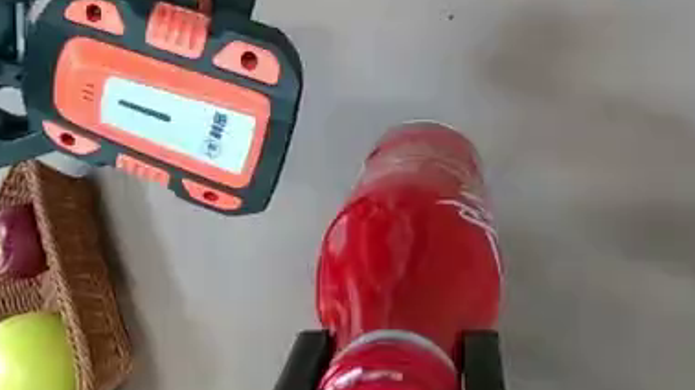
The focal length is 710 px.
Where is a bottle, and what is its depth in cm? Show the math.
Position in the image: (409, 269)
Endpoints: (322, 322), (490, 328)
Size in the image = sqrt((490 - 322)**2 + (328 - 322)**2) = 168 px
Physical size ~ 3.8 cm
Distance = focal length * physical size / size in the image = 710 * 3.8 / 168 = 16.1 cm
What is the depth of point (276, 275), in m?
0.573
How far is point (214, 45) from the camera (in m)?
0.257
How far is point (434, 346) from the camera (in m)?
0.137
